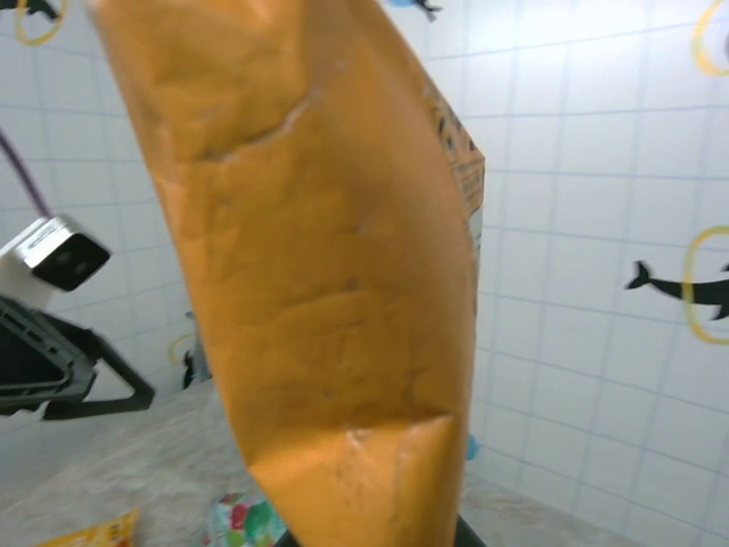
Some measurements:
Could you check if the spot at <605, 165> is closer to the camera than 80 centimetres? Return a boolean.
True

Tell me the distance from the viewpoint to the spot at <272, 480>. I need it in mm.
Around 64 millimetres.

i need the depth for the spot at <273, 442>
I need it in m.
Around 0.063 metres.

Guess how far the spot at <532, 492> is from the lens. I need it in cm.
Around 63.9 centimetres.

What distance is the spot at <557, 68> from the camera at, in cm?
Around 52.2 centimetres.

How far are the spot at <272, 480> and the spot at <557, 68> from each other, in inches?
Around 22.9 inches.

